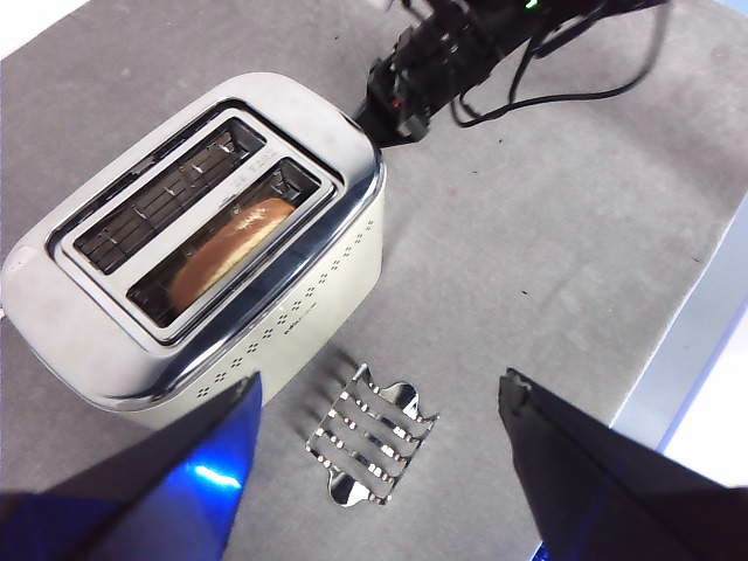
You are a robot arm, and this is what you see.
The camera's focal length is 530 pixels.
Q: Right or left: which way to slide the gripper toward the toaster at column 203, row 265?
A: left
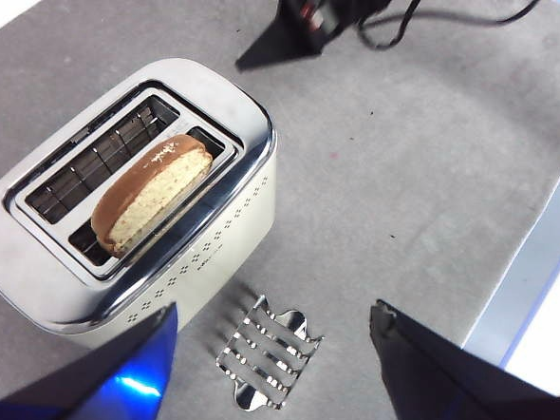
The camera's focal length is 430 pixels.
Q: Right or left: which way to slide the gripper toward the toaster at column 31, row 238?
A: left
